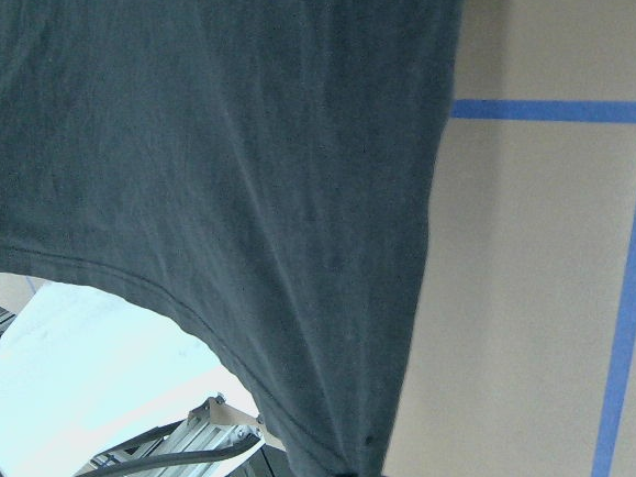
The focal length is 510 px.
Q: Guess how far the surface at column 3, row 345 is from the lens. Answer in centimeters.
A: 40.5 centimeters
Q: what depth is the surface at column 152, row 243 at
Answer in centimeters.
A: 33.0 centimeters
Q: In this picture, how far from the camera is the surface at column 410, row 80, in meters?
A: 0.241 meters
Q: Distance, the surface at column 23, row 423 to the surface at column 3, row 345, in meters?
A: 0.071 meters
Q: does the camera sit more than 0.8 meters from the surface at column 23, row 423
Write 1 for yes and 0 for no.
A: 0
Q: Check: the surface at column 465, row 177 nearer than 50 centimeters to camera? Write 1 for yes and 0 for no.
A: 1
